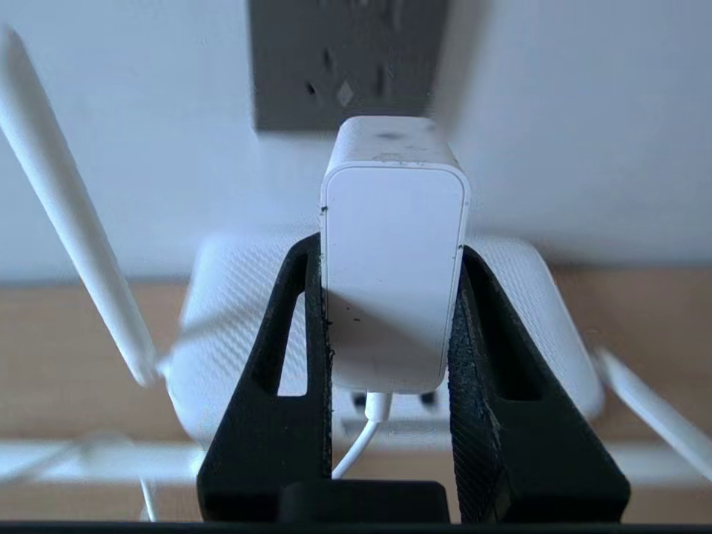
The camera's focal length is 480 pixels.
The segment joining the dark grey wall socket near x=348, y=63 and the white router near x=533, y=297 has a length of 0.163 meters.
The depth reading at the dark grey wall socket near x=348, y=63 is 0.220 meters.
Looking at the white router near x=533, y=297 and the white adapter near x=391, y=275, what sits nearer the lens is the white adapter.
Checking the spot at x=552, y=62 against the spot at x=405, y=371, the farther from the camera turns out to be the spot at x=552, y=62.
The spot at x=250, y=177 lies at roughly 0.265 meters from the camera.
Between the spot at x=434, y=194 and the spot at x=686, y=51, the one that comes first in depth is the spot at x=434, y=194.
